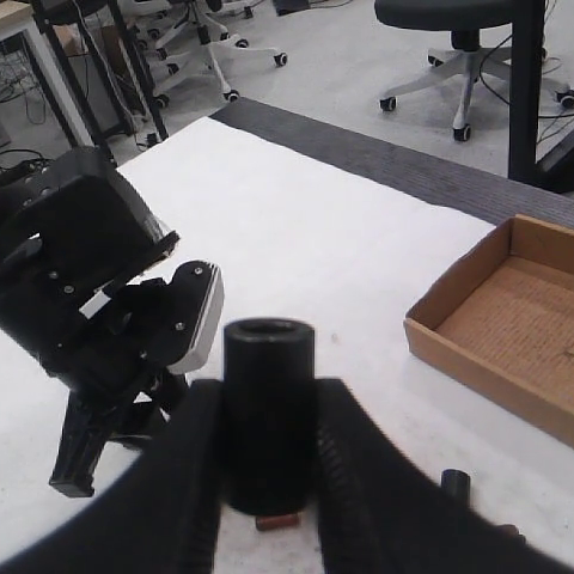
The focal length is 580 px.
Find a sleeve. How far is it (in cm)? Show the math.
Pixel: (270, 360)
Endpoints: (268, 318), (268, 516)
Apparent size = 516 − 318 = 198 px
Physical size ≈ 3.5 cm
Depth = focal length × physical size ÷ apparent size = 580 × 3.5 ÷ 198 = 10.3 cm
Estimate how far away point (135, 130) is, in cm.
256.6
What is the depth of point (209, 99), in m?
2.66
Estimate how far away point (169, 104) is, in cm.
272.9
